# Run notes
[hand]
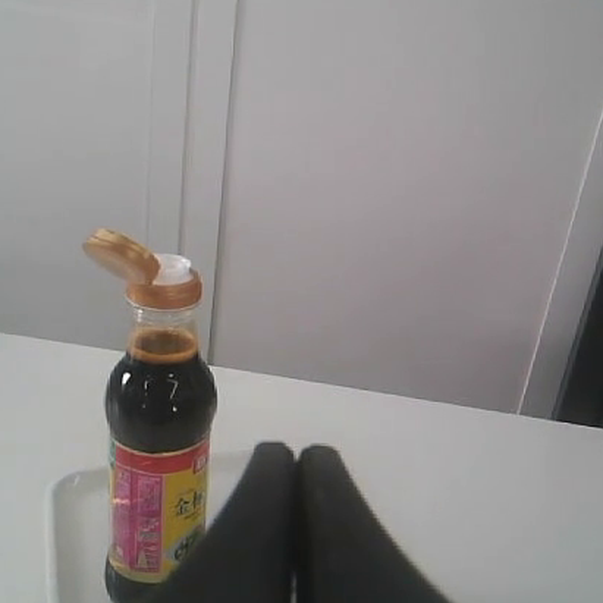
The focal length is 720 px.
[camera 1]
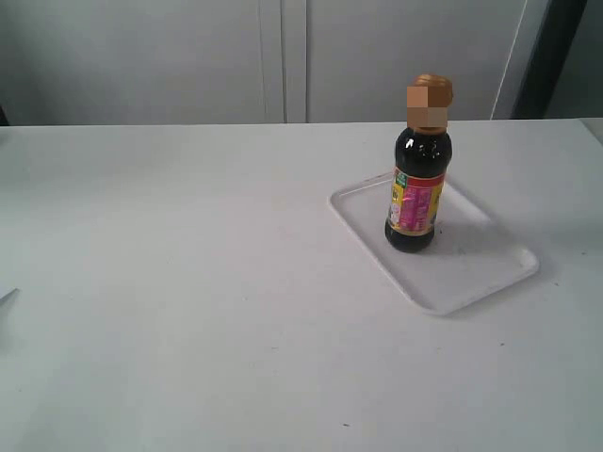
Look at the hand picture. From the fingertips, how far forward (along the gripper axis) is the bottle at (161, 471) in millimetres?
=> approx. 251 mm
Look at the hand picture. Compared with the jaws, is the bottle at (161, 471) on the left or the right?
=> left
